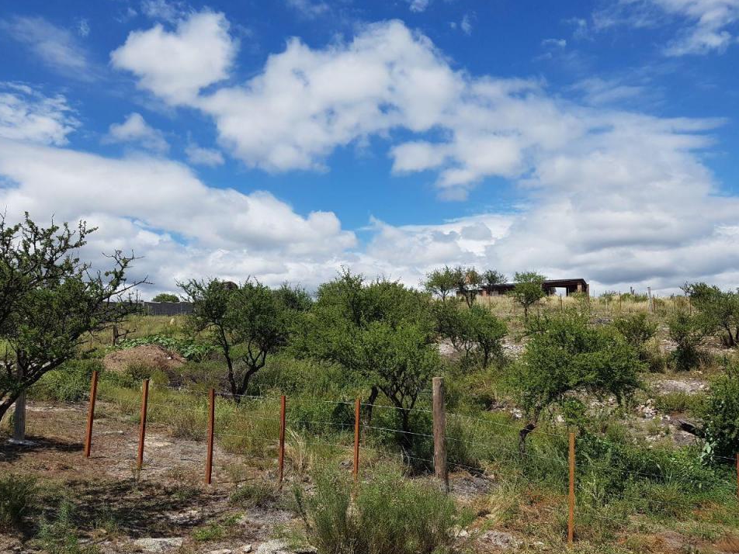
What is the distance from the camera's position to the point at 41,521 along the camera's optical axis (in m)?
6.68

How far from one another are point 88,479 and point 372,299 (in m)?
10.2

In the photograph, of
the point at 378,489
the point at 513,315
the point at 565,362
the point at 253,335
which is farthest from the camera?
the point at 513,315

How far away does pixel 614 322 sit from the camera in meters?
25.1

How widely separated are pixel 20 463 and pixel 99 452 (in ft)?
5.31

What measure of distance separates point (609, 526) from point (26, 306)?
8.45 metres

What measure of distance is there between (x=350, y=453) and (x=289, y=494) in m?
2.98

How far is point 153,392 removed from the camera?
18.4 m

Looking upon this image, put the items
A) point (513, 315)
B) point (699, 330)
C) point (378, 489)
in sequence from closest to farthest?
point (378, 489), point (699, 330), point (513, 315)

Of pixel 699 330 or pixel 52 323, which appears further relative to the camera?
pixel 699 330

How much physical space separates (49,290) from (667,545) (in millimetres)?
8821

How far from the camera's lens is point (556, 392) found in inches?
420

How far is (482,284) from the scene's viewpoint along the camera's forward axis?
176 feet

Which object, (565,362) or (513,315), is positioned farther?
(513,315)

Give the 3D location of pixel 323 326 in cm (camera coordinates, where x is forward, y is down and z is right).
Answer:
(1649, 142, -132)

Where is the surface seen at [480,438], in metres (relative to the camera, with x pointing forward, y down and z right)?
(12.43, 3.52, 2.41)

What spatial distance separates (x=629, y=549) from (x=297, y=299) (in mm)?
25119

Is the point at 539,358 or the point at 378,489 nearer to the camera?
the point at 378,489

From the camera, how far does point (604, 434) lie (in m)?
14.1

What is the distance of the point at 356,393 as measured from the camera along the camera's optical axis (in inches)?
716

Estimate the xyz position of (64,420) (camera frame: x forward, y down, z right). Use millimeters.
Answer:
(14725, 3680, -7767)

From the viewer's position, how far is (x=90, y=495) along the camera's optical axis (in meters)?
8.77

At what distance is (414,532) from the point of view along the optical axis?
6.36 meters
